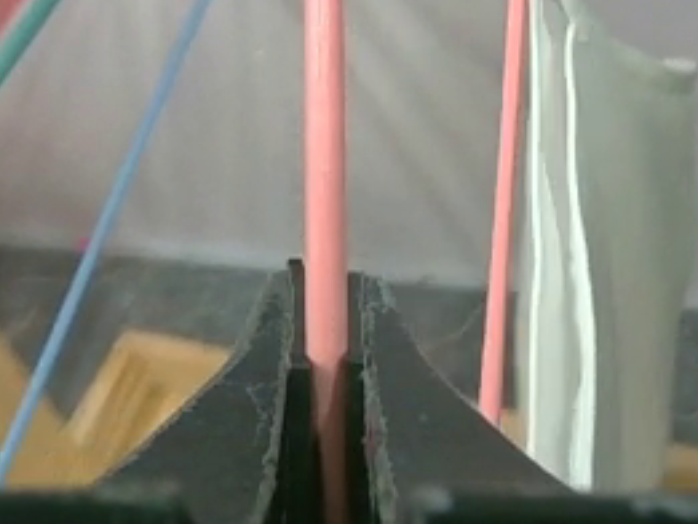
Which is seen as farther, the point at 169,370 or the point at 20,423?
the point at 169,370

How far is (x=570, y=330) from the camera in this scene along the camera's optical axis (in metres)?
0.267

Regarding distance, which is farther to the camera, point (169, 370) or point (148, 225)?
point (148, 225)

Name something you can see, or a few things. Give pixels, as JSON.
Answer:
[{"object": "pink wire hanger", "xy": [319, 46]}]

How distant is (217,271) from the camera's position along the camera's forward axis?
78.6 cm

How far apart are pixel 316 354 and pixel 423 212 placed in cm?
59.3

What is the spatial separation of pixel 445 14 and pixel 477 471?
505 mm

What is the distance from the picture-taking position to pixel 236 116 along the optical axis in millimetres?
676

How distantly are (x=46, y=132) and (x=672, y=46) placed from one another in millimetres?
439

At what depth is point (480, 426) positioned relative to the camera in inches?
3.70

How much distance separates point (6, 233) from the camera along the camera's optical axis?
85.4 cm

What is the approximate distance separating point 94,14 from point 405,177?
0.222 metres

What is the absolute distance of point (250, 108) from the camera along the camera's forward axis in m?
0.666

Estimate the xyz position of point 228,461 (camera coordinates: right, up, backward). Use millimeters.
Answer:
(-10, -16, -86)

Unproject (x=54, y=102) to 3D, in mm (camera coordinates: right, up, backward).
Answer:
(-204, 111, -717)

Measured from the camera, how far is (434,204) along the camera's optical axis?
0.692 m

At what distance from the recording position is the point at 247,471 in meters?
0.083

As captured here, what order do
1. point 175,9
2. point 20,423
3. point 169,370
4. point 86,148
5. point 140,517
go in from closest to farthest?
point 140,517
point 20,423
point 175,9
point 169,370
point 86,148
